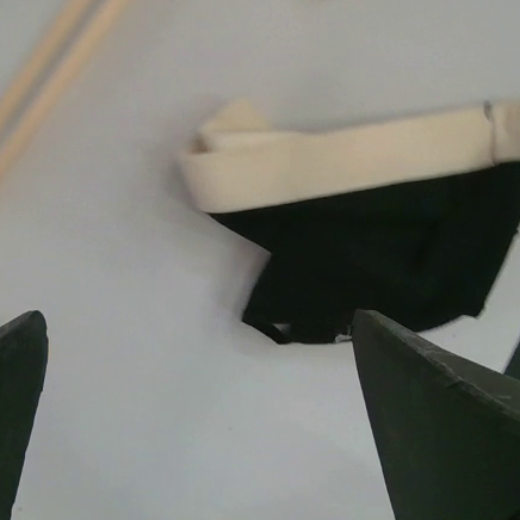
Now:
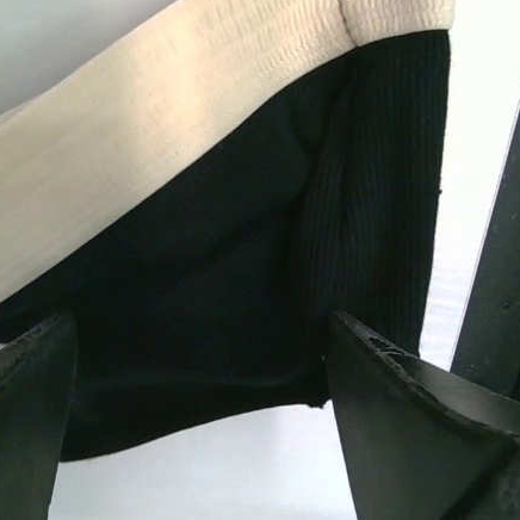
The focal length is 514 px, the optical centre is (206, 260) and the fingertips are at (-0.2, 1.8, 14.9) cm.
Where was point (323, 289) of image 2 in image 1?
[441, 262]
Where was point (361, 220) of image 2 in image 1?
[470, 236]
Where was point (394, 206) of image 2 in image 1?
[488, 235]
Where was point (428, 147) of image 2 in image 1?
[514, 212]
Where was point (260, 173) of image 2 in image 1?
[428, 199]
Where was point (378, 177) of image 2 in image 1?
[484, 219]
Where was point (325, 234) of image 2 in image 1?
[449, 238]
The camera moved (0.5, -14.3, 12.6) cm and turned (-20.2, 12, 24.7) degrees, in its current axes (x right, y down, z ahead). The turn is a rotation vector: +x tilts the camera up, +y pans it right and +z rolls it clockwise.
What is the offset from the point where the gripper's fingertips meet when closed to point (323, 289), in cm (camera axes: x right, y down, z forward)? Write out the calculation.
Match in image 1: (441, 262)
Lens distortion: small
Without the rotation = (441, 262) rotated by (20.2, -12, -24.7) degrees = (278, 4)
Disparity in y = 4 - 289 = -285 px
Pixels from centre = 4 - 260 = -256 px
Depth = (focal length * move down - pixels from centre * move ahead) / disparity = (514 * (-14.3) - (-256) * 12.6) / (-285) = (-7350.2 - (-3225.6)) / (-285) = -4124.6 / (-285) = 14.5 cm
Right of the camera = (x - centre x) * depth / focal length = (323 - 206) * 14.5 / 514 = 3.3 cm
Down from the camera = (y - centre y) * depth / focal length = (289 - 260) * 14.5 / 514 = 0.8 cm
From the fingertips = (right, down, depth) - fingertips = (3.3, 0.8, 14.5) - (-0.2, 1.8, 14.9) = (3.5, -1.0, -0.4) cm
Would the fingertips close on that exact spot? maybe
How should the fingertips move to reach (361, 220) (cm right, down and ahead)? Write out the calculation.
Match in image 1: (470, 236)
Lens distortion: small
Without the rotation = (470, 236) rotated by (20.2, -12, -24.7) degrees = (296, -36)
Disparity in y = -36 - 220 = -256 px
Pixels from centre = -36 - 260 = -296 px
Depth = (focal length * move down - pixels from centre * move ahead) / disparity = (514 * (-14.3) - (-296) * 12.6) / (-256) = (-7350.2 - (-3729.6)) / (-256) = -3620.6 / (-256) = 14.1 cm
Right of the camera = (x - centre x) * depth / focal length = (361 - 206) * 14.1 / 514 = 4.3 cm
Down from the camera = (y - centre y) * depth / focal length = (220 - 260) * 14.1 / 514 = -1.1 cm
From the fingertips = (right, down, depth) - fingertips = (4.3, -1.1, 14.1) - (-0.2, 1.8, 14.9) = (4.5, -2.9, -0.8) cm
Would the fingertips close on that exact spot? no
